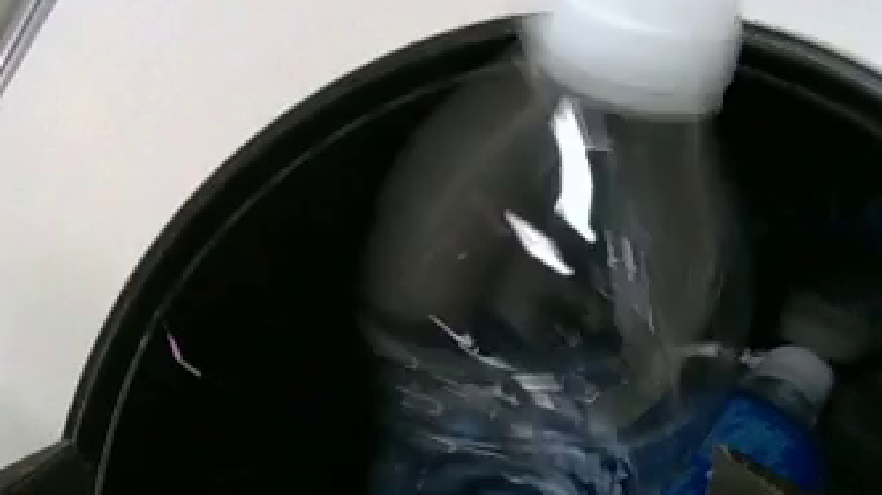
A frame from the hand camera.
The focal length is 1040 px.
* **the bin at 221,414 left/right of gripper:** Left
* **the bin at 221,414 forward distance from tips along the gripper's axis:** 8.7 cm
